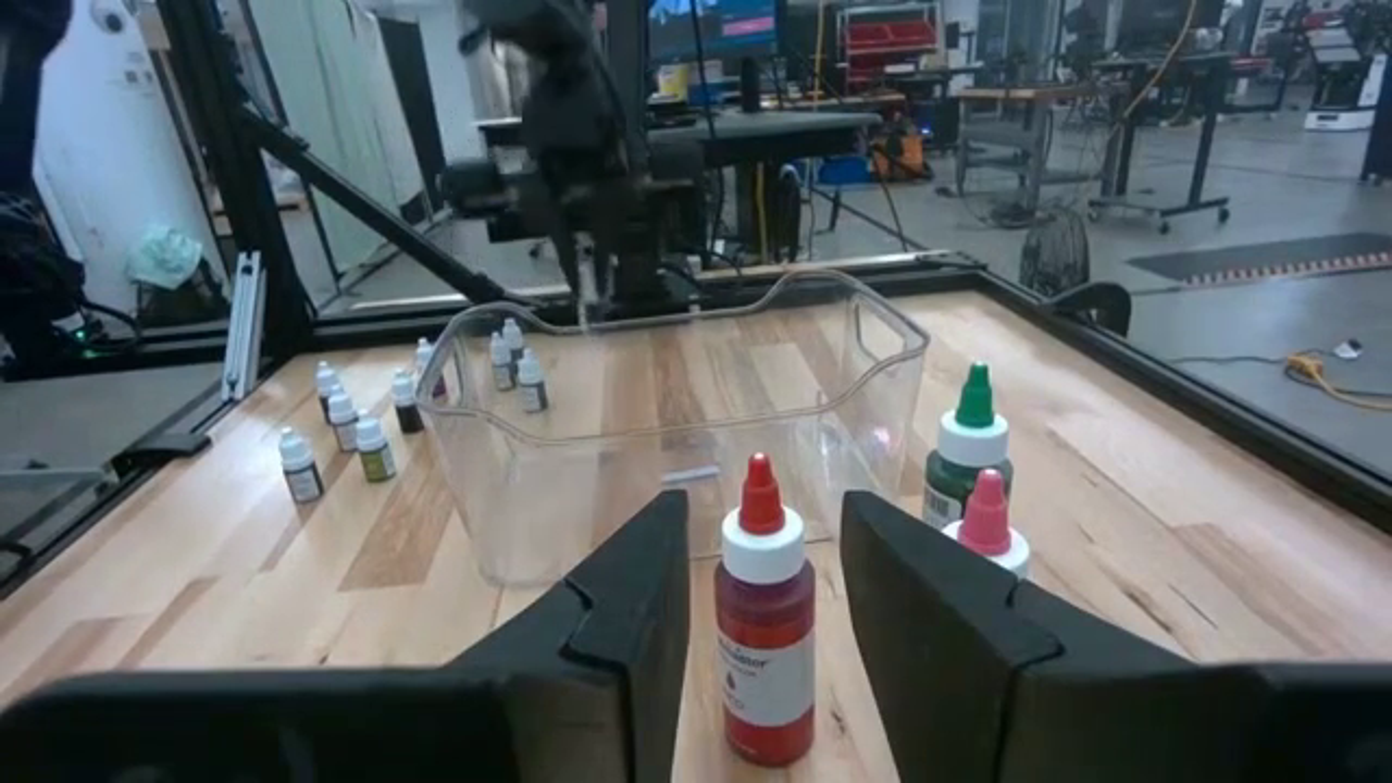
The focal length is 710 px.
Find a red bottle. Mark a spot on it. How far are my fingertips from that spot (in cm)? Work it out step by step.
Where the fingertips would meet: pixel (766, 514), depth: about 10.9 cm
Red bottle: pixel (764, 623), depth: about 22.8 cm
Ahead = object depth - fingertip depth = 22.8 - 10.9 = 11.9 cm
Right of the fingertips: about 1.1 cm
Down from the fingertips: about 5.6 cm
Total distance = sqrt(ahead^2 + right^2 + down^2) = sqrt(11.9^2 + 1.1^2 + 5.6^2) = 13.2 cm
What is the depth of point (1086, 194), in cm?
315.7
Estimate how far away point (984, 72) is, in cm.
320.0
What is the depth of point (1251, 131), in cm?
316.5
